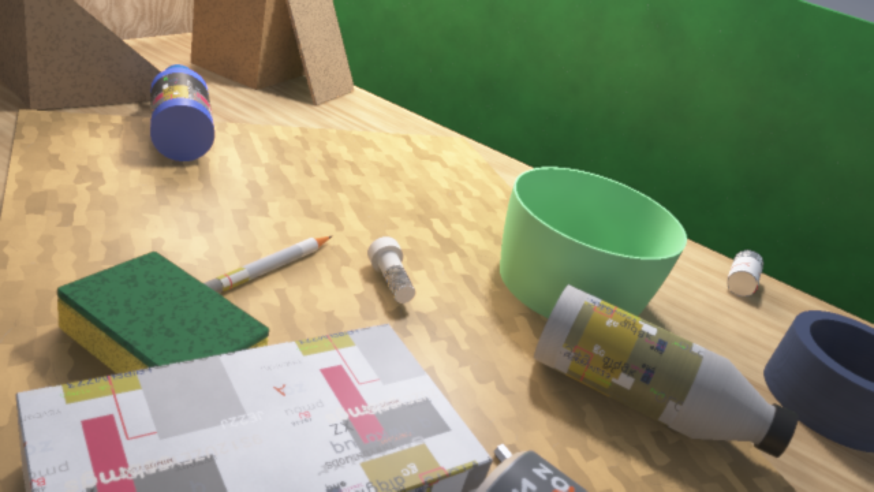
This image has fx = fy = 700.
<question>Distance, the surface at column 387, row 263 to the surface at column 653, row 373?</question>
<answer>Approximately 19.6 centimeters</answer>
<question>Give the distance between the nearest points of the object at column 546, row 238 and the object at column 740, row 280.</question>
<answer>Approximately 10.2 centimeters</answer>
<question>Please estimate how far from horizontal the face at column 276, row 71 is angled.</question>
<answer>Approximately 90 degrees</answer>
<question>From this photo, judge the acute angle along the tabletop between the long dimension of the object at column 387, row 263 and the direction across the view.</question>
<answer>Approximately 70 degrees</answer>
